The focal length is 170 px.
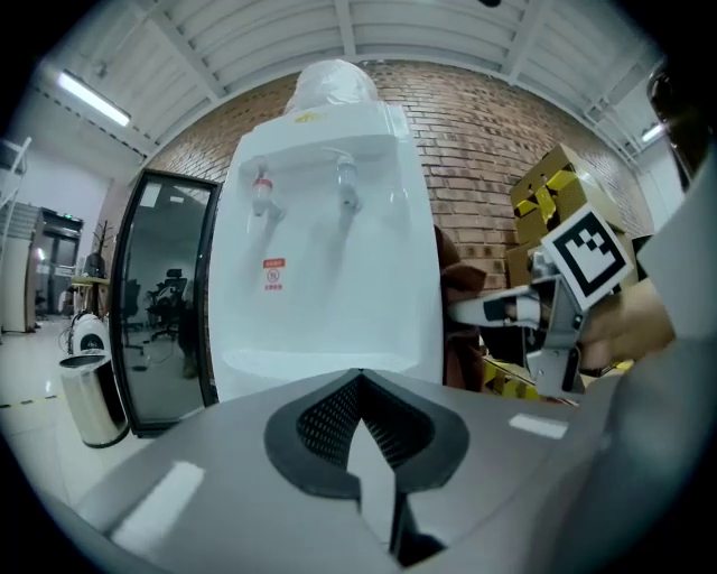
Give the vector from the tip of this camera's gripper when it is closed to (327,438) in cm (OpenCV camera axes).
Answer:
(-2.3, 2.5, -4.1)

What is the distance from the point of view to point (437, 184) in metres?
0.593

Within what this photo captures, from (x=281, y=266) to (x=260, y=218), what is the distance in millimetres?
88

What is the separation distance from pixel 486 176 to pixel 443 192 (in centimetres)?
26.5

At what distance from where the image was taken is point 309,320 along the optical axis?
0.200m

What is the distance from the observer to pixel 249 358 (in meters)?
0.186

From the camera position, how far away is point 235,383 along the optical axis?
0.561ft

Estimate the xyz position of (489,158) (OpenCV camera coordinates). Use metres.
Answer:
(0.636, -0.618, 0.575)

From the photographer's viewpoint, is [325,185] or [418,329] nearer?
[418,329]

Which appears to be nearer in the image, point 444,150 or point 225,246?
point 225,246

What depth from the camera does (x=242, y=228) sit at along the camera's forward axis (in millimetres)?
219

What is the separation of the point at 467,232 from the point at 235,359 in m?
0.757

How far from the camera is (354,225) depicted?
207 mm

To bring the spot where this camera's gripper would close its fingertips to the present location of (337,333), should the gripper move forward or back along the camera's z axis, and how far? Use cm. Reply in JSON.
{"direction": "forward", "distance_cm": 8.5}

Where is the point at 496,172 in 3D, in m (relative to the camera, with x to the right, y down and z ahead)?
(0.654, -0.537, 0.567)

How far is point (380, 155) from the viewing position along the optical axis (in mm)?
208

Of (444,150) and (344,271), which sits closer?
(344,271)

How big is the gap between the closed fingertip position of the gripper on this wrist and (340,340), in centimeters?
8.9

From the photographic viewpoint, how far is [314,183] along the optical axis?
8.67 inches

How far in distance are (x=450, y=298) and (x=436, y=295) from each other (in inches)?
0.79

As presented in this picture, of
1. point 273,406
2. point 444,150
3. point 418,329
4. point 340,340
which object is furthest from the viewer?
point 444,150

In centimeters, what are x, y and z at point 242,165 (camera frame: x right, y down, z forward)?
(-18.0, -19.1, 20.2)

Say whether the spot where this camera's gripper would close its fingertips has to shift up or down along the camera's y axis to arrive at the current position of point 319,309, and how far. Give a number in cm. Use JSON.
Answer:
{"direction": "up", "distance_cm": 2.5}

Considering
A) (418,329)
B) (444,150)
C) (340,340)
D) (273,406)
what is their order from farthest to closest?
(444,150) > (340,340) > (418,329) > (273,406)

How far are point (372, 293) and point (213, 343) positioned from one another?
0.222 metres

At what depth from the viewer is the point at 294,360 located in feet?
0.607

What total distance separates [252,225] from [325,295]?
0.157 metres
